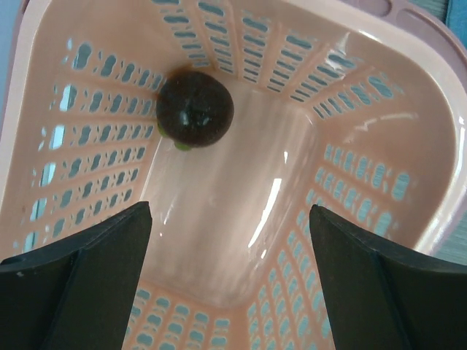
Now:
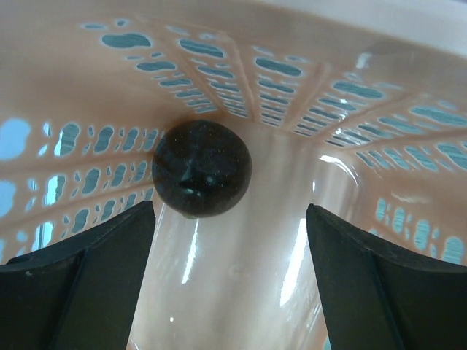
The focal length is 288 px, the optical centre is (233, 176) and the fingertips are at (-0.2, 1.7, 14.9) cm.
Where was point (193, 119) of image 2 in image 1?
[191, 71]
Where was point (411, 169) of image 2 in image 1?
[353, 118]
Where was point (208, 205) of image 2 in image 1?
[199, 134]
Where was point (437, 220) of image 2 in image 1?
[371, 154]
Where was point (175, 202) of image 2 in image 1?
[173, 131]
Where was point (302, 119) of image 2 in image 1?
[272, 73]
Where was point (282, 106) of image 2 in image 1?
[258, 60]
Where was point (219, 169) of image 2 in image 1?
[209, 107]
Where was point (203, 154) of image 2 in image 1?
[198, 95]
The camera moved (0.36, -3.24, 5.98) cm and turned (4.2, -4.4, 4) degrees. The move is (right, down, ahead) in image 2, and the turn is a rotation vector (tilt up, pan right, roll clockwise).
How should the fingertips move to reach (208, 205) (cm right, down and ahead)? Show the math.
In image 1: (199, 134)
Lens distortion: small
Corrected for the turn = (199, 134) rotated by (-4.2, 4.4, -4) degrees = (219, 157)
Parallax in y = 157 - 205 = -48 px
Pixels from centre = 157 - 176 = -19 px
Depth = (focal length * move down - pixels from centre * move ahead) / parallax = (288 * (-3.24) - (-19) * 5.98) / (-48) = (-933.12 - (-113.62)) / (-48) = -819.5 / (-48) = 17.1 cm
Right of the camera = (x - centre x) * depth / focal length = (208 - 233) * 17.1 / 288 = -1.5 cm
Down from the camera = (y - centre y) * depth / focal length = (205 - 176) * 17.1 / 288 = 1.7 cm
Offset = (right, down, depth) - fingertips = (-1.5, 1.7, 17.1) - (-0.2, 1.7, 14.9) = (-1.3, 0.0, 2.2) cm
Would the fingertips close on that exact spot? maybe
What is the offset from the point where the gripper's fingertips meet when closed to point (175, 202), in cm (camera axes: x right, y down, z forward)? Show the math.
In image 1: (173, 131)
Lens distortion: small
Corrected for the turn = (173, 131) rotated by (-4.2, 4.4, -4) degrees = (194, 156)
Parallax in y = 156 - 202 = -46 px
Pixels from centre = 156 - 176 = -20 px
Depth = (focal length * move down - pixels from centre * move ahead) / parallax = (288 * (-3.24) - (-20) * 5.98) / (-46) = (-933.12 - (-119.6)) / (-46) = -813.52 / (-46) = 17.7 cm
Right of the camera = (x - centre x) * depth / focal length = (175 - 233) * 17.7 / 288 = -3.6 cm
Down from the camera = (y - centre y) * depth / focal length = (202 - 176) * 17.7 / 288 = 1.6 cm
Offset = (right, down, depth) - fingertips = (-3.6, 1.6, 17.7) - (-0.2, 1.7, 14.9) = (-3.4, -0.1, 2.8) cm
Would the fingertips close on that exact spot? no
